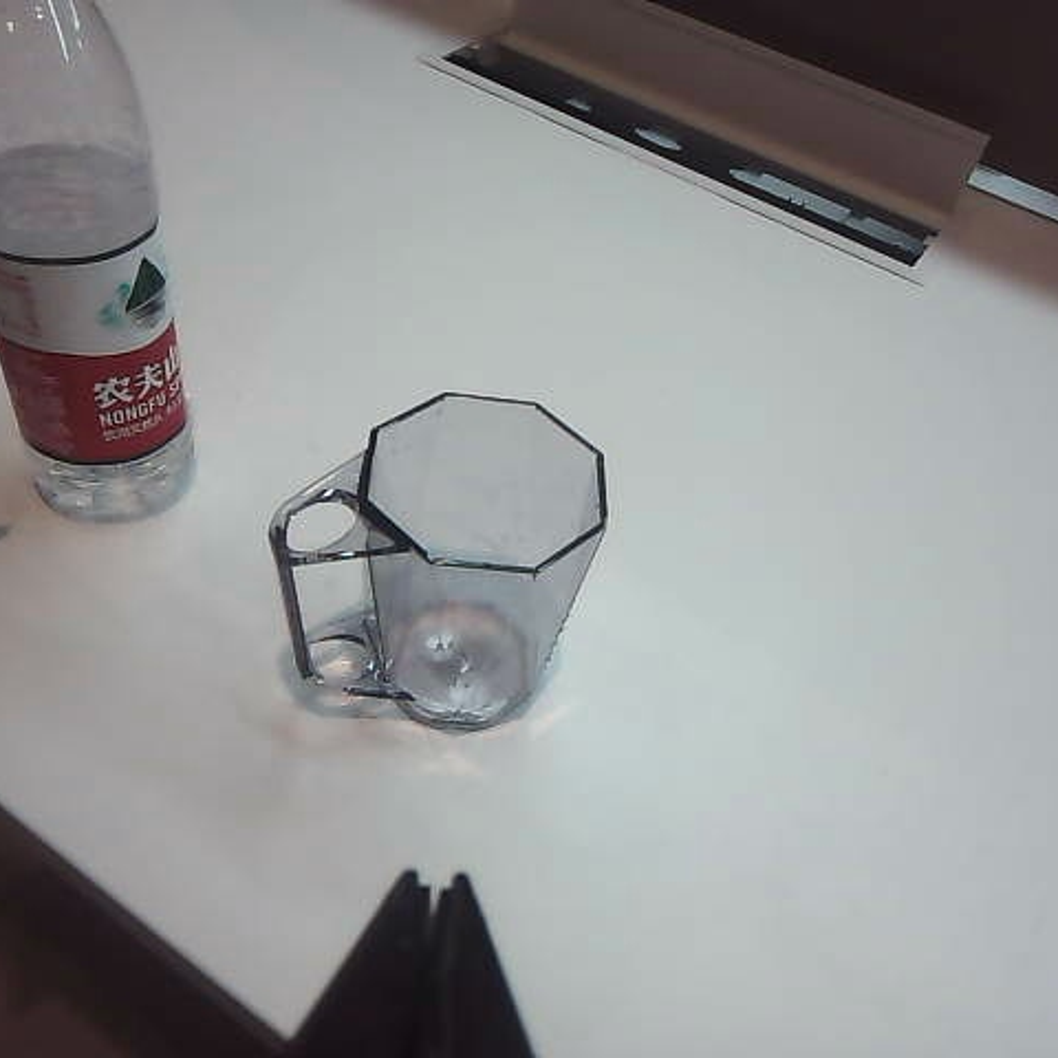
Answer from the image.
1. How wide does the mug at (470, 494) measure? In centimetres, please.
9.1 cm
